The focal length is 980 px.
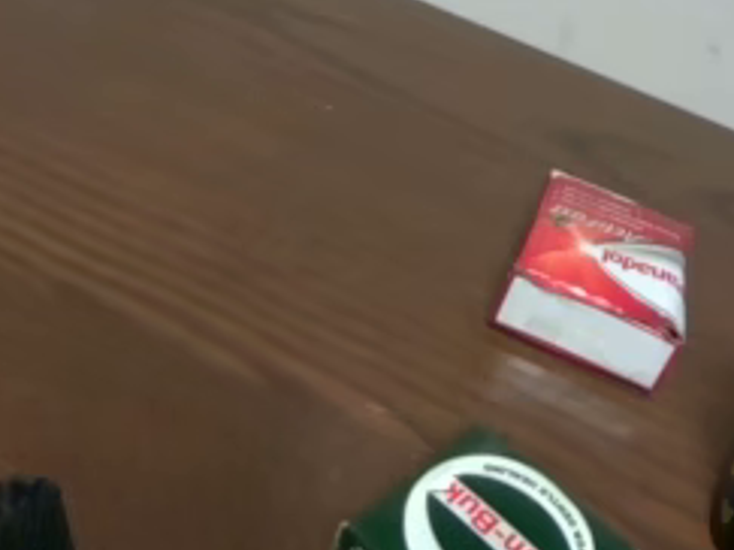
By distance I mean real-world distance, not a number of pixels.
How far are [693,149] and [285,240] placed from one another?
27.3 cm

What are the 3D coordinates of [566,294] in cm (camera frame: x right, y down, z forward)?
(7.5, 0.7, 36.3)

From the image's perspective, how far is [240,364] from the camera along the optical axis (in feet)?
1.117

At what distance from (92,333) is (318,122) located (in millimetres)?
173

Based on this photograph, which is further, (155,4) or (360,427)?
(155,4)

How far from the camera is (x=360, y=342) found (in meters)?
0.361

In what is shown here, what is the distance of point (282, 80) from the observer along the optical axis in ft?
1.606

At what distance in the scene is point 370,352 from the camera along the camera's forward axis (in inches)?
14.14

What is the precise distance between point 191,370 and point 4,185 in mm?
110

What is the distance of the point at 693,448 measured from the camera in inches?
14.12

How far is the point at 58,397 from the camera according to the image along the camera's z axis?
31.5cm

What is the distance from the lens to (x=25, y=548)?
9.6 cm

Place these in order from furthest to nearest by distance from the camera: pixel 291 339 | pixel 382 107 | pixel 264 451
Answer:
pixel 382 107 > pixel 291 339 > pixel 264 451

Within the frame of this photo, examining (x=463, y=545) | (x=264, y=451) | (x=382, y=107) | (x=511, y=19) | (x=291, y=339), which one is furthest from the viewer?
(x=511, y=19)

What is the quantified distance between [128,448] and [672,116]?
39.6 cm

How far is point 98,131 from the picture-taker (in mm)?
422

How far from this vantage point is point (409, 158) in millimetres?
464

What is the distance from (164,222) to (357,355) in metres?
0.093

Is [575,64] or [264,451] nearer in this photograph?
[264,451]

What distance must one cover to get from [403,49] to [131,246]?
0.773 ft

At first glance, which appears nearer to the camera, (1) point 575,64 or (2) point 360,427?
(2) point 360,427

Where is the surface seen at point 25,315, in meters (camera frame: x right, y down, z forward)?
(-0.107, 0.012, 0.336)

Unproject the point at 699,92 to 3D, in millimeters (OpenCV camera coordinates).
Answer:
(202, -111, 568)
